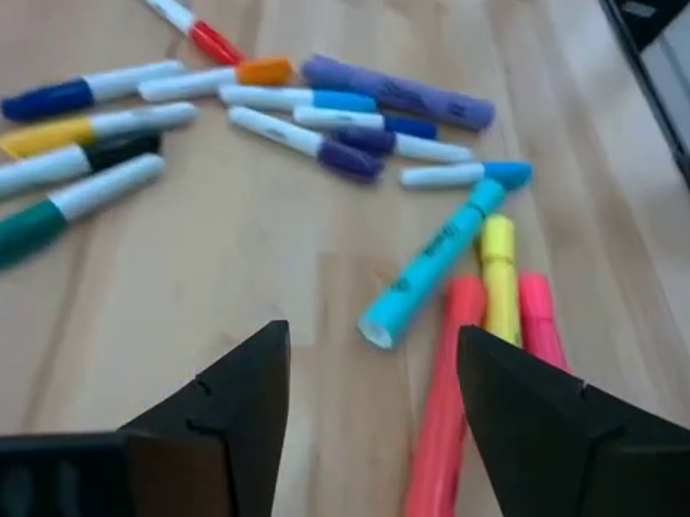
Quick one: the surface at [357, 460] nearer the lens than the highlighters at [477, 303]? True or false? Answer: True.
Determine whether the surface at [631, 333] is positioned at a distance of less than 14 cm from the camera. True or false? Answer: False.
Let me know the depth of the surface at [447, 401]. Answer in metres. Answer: About 0.184 m.
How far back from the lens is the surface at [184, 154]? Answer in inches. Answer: About 8.9 in.
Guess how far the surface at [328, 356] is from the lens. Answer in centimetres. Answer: About 19.5 cm.
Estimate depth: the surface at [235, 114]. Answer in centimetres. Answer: About 23.9 cm.
